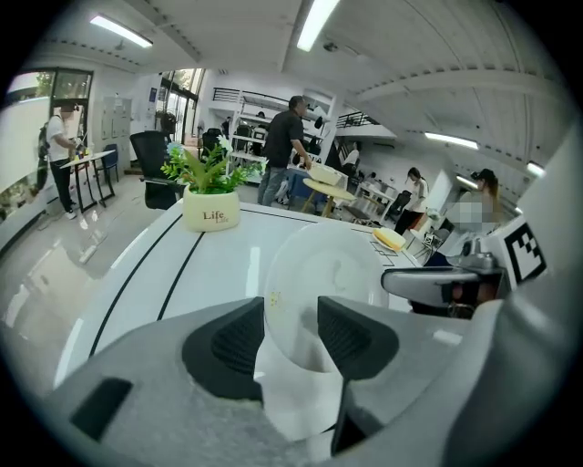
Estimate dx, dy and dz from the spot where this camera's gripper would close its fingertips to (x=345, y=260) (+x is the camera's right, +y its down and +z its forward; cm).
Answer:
(5.3, -1.9, 3.5)

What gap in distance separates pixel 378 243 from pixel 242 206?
0.458 m

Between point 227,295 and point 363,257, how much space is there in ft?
0.594

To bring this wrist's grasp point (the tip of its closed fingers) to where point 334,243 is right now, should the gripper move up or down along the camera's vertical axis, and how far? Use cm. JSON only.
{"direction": "up", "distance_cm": 3.7}

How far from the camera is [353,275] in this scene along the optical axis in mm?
142

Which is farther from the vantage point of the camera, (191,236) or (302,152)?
(302,152)

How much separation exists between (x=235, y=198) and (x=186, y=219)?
110 mm

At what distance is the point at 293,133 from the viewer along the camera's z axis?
4.340ft

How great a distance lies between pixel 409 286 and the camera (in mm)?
111

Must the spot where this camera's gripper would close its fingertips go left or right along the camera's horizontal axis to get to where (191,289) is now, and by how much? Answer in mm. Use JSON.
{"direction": "left", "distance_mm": 144}

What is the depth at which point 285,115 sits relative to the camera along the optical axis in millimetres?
1314

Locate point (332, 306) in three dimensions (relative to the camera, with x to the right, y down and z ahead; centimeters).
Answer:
(2.7, 4.9, 8.0)

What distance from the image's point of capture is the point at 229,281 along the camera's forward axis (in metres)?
0.187

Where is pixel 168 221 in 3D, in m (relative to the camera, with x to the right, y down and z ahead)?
(-0.271, -0.018, 0.246)

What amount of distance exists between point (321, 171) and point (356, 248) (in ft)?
4.655

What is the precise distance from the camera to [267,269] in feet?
0.745

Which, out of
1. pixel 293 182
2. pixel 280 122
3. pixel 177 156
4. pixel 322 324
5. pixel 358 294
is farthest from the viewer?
pixel 293 182

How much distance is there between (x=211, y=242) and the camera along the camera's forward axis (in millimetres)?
240

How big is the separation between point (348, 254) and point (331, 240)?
0.088 ft

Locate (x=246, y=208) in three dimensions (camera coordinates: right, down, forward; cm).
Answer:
(-12.9, -6.0, 38.4)

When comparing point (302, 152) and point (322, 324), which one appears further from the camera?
point (302, 152)

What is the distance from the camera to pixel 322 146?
2.933 m

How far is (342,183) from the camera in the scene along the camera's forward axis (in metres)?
1.960

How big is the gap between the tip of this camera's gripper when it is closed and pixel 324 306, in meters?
0.029

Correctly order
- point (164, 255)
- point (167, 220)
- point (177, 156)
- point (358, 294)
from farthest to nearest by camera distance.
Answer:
1. point (167, 220)
2. point (177, 156)
3. point (164, 255)
4. point (358, 294)

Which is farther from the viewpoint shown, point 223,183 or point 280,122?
point 280,122

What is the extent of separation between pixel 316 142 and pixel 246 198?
210.6 centimetres
